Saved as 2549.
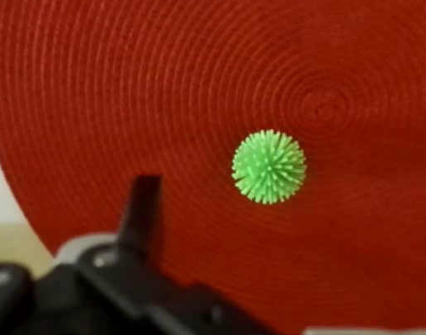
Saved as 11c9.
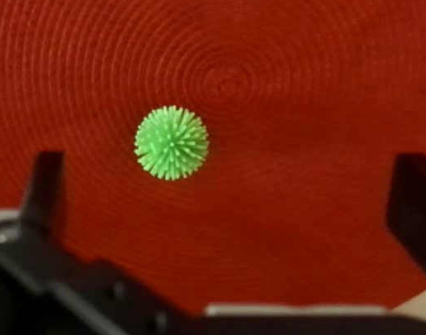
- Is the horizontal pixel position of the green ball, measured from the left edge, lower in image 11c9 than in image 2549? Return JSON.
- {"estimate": "yes"}
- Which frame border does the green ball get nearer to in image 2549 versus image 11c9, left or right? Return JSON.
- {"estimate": "right"}
